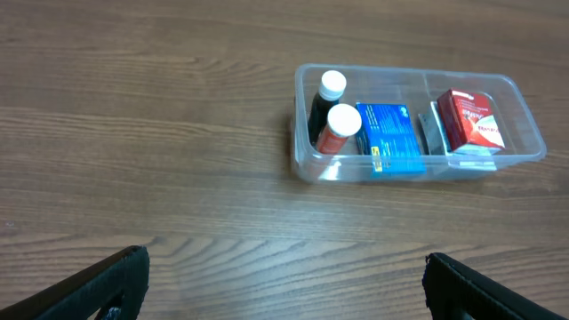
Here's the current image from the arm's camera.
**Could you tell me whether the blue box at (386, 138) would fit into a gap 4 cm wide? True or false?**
false

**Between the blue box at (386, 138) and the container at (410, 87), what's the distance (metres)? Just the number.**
0.08

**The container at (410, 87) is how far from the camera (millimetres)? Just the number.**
407

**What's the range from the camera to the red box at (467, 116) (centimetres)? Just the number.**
39

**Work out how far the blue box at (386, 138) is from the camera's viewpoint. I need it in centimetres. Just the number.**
40

